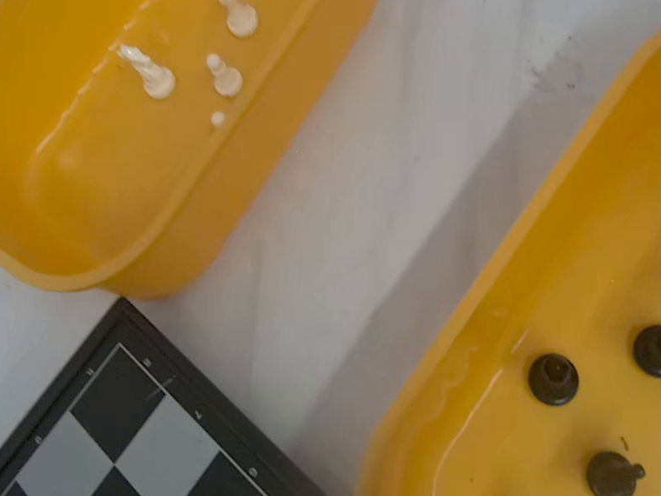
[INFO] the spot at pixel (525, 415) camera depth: 0.228 m
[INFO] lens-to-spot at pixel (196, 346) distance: 0.285 m
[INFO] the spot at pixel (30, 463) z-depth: 0.269 m
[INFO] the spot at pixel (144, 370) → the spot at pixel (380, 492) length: 0.133 m
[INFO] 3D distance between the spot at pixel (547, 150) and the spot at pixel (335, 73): 0.121 m
